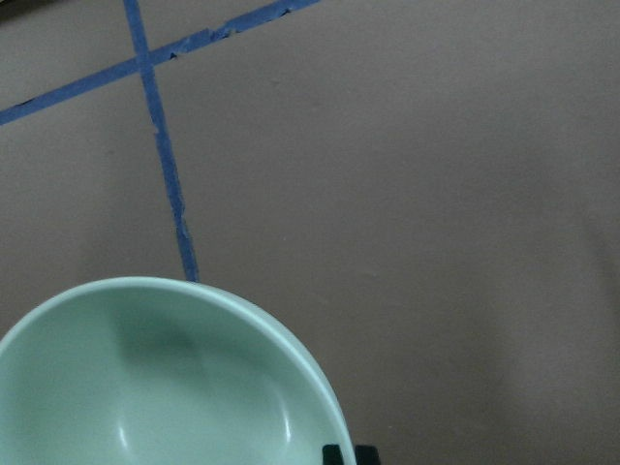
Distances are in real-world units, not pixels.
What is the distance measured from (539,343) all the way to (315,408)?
126 millimetres

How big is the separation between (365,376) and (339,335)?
0.087 ft

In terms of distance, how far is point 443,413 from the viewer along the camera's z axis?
240 millimetres

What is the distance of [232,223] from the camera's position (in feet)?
0.889

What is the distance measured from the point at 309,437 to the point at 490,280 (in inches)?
4.85

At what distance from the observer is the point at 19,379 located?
18.4 cm

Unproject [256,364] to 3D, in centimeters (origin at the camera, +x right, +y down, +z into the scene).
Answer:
(-2.4, 5.7, 19.2)

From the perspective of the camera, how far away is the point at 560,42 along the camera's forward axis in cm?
22.9

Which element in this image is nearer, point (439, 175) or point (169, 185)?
point (439, 175)

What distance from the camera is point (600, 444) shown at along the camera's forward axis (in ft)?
0.731

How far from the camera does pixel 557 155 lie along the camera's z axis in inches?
9.01

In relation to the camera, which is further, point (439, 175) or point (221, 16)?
point (221, 16)

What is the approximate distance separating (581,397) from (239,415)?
0.170 metres

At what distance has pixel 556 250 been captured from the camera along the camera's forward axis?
229 mm

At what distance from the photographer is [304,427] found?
186 millimetres

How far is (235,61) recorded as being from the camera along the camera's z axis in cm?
27.1

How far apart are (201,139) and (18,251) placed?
15.4cm

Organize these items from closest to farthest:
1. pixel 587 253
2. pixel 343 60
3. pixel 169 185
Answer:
1. pixel 587 253
2. pixel 343 60
3. pixel 169 185

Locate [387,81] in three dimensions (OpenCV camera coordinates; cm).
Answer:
(4.3, -8.3, 25.0)

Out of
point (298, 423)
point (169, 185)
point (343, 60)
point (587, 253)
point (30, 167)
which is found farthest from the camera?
point (30, 167)

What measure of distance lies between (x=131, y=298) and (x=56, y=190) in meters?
0.161

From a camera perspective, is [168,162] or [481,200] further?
[168,162]

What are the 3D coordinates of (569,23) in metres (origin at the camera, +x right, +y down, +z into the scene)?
(0.132, -0.106, 0.228)
